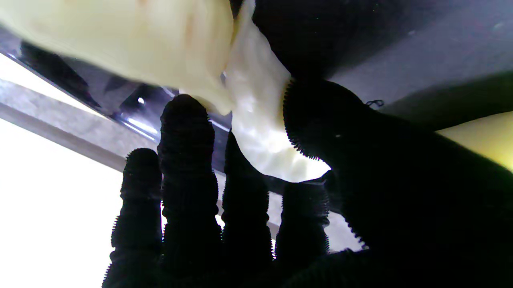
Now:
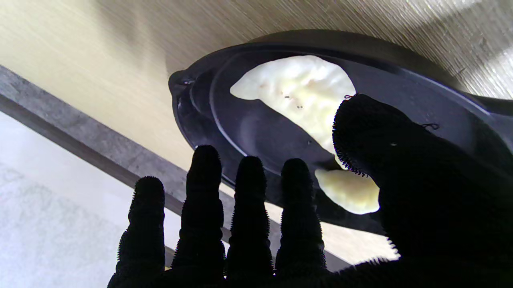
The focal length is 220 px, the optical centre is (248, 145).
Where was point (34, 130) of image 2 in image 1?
[55, 141]
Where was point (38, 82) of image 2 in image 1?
[49, 93]
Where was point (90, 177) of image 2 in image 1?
[111, 180]
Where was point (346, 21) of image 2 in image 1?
out of view
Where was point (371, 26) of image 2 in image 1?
out of view
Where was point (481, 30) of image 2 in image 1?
out of view
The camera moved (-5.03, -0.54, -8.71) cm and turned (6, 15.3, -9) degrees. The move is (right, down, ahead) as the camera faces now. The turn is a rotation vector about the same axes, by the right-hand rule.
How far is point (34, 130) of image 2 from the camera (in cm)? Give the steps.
Match in image 1: (55, 141)
Lens distortion: small
With the camera's turn undone = (55, 141) rotated by (-6, -15.3, 9) degrees = (-81, 120)
Parallax in x = -81 − 34 = -115 px
Pixels from centre = -81 − 248 = -329 px
Depth = (focal length × move right − pixels from centre × move ahead) / parallax = (220 × (-5.03) − (-329) × (-8.71)) / (-115) = (-1106.6 − 2865.59) / (-115) = -3972.19 / (-115) = 34.5 cm
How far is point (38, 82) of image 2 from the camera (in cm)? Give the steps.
Match in image 1: (49, 93)
Lens distortion: small
With the camera's turn undone = (49, 93) rotated by (-6, -15.3, 9) degrees = (-71, 57)
Parallax in x = -71 − 38 = -109 px
Pixels from centre = -71 − 248 = -319 px
Depth = (focal length × move right − pixels from centre × move ahead) / parallax = (220 × (-5.03) − (-319) × (-8.71)) / (-109) = (-1106.6 − 2778.49) / (-109) = -3885.09 / (-109) = 35.6 cm
